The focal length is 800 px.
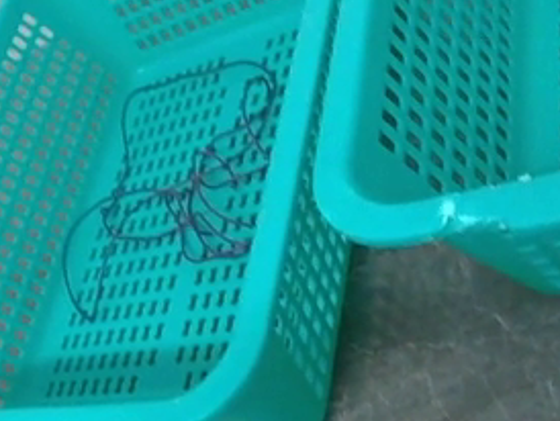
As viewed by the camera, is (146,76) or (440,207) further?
(146,76)

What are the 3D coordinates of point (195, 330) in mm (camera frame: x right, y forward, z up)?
(-43, 397, -60)

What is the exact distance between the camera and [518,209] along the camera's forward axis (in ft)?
0.713

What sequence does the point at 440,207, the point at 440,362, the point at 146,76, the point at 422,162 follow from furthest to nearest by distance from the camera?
1. the point at 146,76
2. the point at 440,362
3. the point at 422,162
4. the point at 440,207

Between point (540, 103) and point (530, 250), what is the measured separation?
12.3 cm

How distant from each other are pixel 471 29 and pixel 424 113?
0.231ft

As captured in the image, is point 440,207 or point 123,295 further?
point 123,295

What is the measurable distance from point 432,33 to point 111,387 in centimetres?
22.8

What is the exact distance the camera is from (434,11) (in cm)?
33.9

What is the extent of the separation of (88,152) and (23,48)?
0.078 meters

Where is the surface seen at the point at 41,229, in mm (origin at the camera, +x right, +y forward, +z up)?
(-145, 476, -11)

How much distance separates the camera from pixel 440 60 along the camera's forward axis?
0.332 m

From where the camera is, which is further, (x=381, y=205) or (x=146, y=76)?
(x=146, y=76)

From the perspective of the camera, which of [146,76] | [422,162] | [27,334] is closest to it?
[422,162]

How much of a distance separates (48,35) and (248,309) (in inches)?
13.67

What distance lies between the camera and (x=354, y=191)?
0.253m

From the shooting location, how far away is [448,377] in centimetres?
31.8

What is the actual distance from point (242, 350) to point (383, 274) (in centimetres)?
13.9

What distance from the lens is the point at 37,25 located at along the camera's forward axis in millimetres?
521

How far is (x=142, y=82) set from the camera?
56.1 centimetres

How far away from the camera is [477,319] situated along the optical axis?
1.074 feet

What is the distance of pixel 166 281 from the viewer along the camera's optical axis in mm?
429

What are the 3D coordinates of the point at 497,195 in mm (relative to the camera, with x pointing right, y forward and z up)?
(56, 222, 3)
